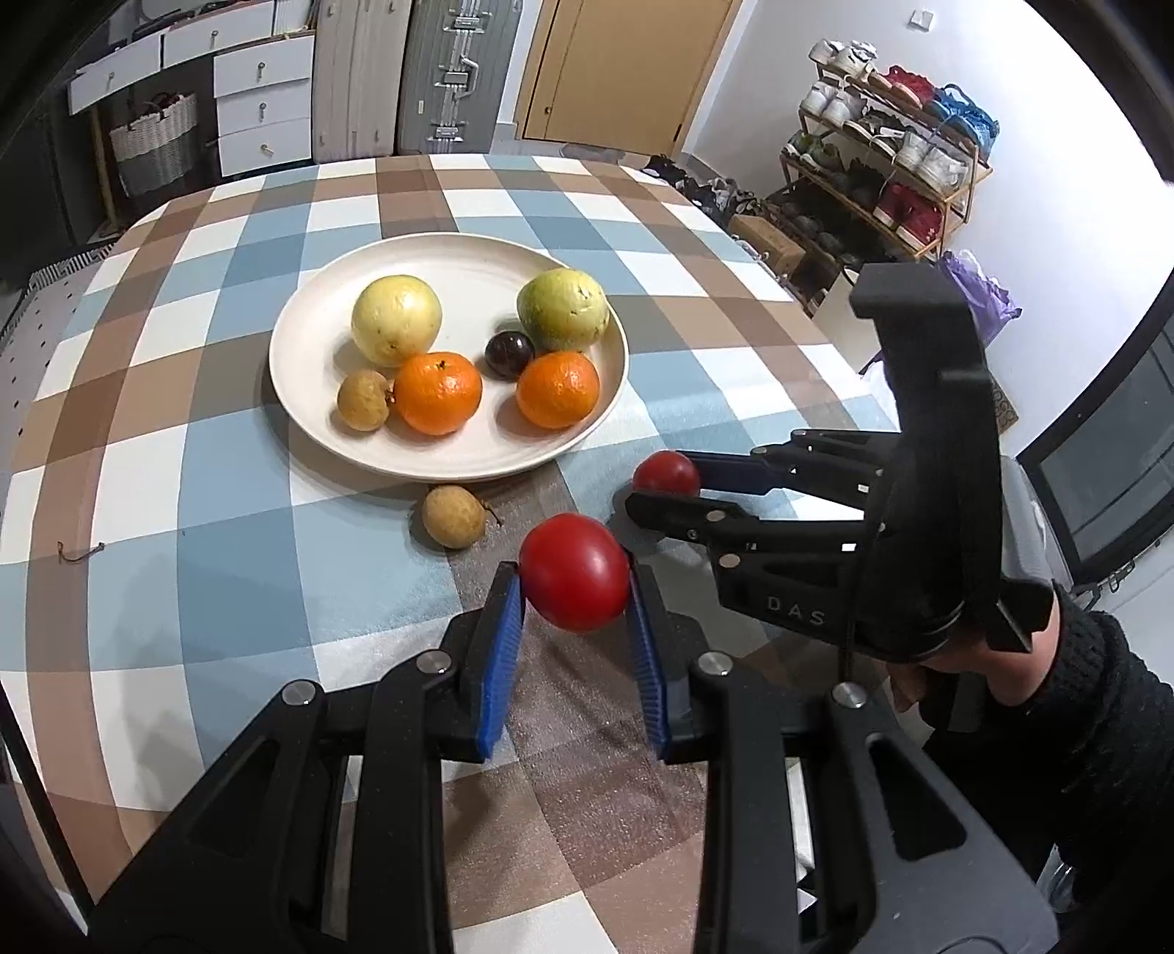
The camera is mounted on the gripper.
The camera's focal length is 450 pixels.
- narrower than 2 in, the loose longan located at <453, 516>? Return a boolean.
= true
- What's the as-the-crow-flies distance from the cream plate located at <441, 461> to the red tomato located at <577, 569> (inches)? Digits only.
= 4.6
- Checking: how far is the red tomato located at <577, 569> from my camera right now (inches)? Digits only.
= 4.4
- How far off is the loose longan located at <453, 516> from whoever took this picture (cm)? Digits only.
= 17.1
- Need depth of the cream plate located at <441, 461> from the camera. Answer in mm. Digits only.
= 205
